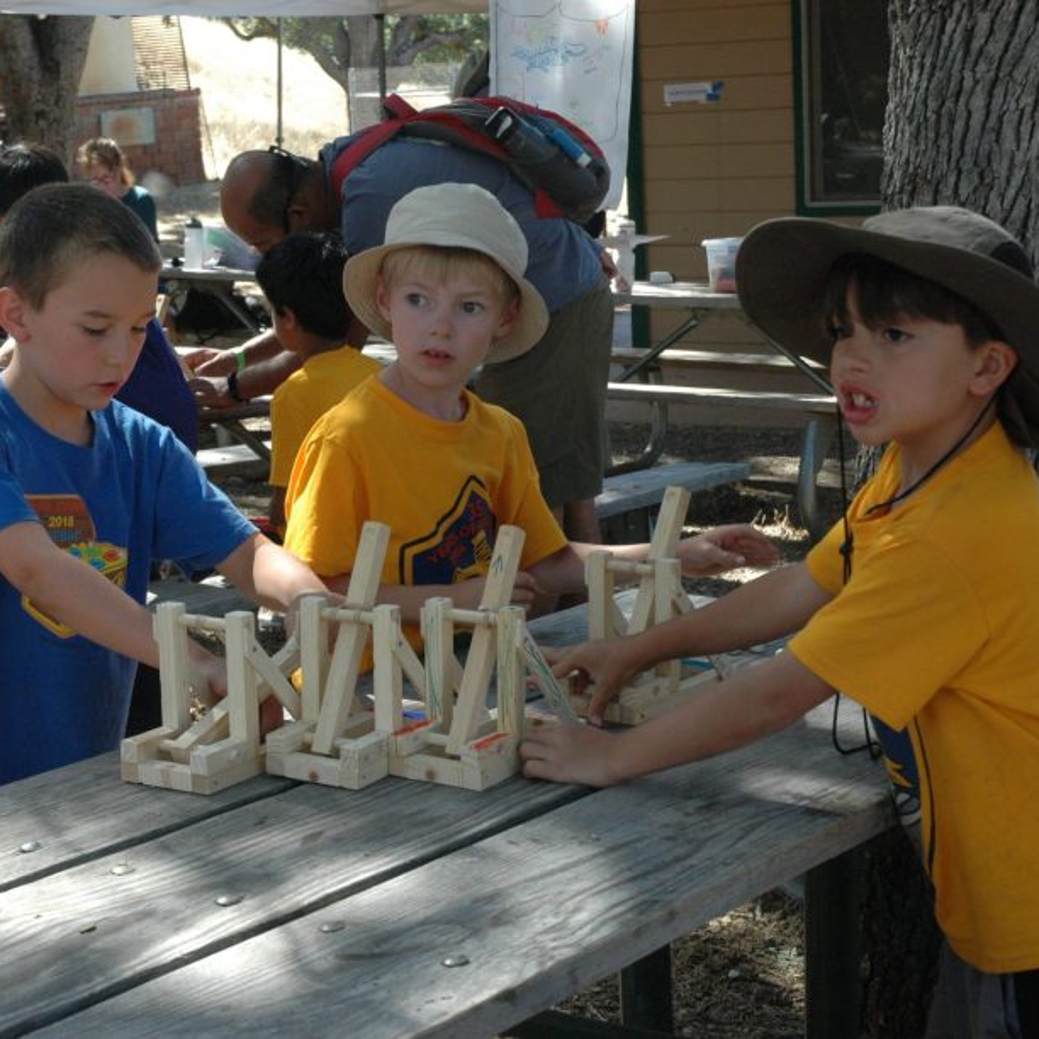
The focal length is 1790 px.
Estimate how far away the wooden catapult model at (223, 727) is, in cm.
216.6
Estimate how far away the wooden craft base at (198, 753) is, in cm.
214.6
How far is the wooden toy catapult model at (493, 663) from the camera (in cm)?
216.8
